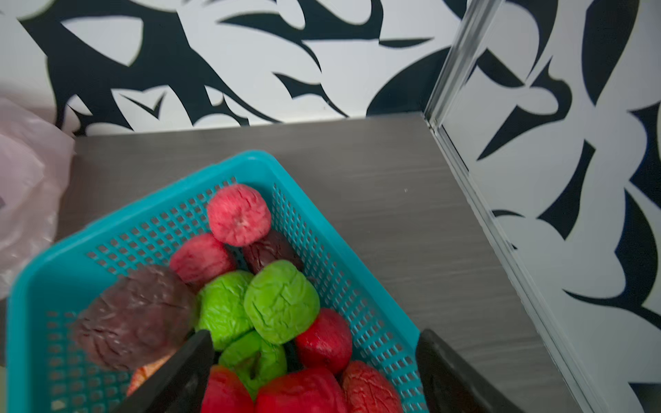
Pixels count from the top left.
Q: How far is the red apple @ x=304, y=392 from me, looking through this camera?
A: 0.170 m
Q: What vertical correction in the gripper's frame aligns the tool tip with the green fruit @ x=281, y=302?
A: 0.067 m down
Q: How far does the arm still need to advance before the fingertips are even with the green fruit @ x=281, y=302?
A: 0.080 m
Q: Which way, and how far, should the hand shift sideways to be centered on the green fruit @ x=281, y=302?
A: 0.036 m to the left
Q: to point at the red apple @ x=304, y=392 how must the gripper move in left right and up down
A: 0.014 m to the left / 0.101 m down
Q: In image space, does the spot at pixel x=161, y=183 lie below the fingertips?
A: no
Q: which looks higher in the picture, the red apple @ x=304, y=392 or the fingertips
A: the fingertips
